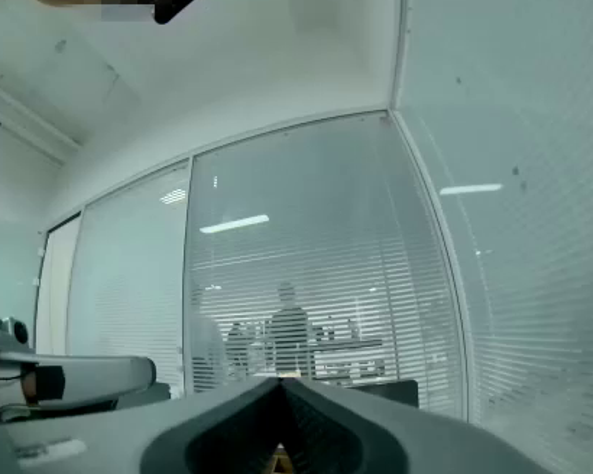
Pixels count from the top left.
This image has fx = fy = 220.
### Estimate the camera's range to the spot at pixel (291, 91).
About 1.378 m

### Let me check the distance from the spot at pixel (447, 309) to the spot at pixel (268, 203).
About 0.935 m

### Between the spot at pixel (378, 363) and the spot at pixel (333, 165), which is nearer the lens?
The spot at pixel (378, 363)

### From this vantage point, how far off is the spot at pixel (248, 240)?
About 1.024 m

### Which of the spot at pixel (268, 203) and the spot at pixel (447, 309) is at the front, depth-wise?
The spot at pixel (447, 309)

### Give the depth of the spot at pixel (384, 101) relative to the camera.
About 1.197 m

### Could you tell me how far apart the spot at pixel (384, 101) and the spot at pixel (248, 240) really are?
About 1.145 m

